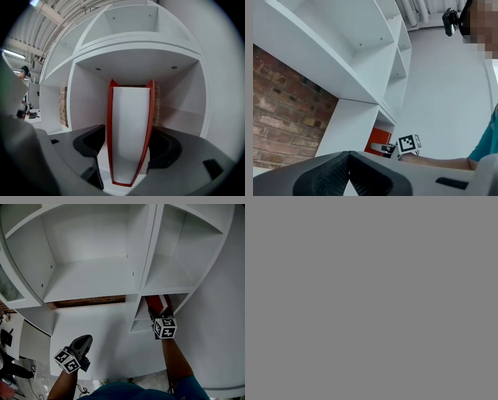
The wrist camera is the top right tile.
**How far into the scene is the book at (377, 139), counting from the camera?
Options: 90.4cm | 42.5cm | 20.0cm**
42.5cm

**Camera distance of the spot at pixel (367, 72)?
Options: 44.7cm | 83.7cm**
44.7cm

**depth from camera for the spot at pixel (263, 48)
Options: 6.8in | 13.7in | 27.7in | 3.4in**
6.8in

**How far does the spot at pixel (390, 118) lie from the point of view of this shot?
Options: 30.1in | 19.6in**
19.6in

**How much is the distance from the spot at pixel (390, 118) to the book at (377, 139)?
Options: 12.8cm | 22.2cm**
12.8cm

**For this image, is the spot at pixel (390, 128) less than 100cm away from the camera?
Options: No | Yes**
Yes

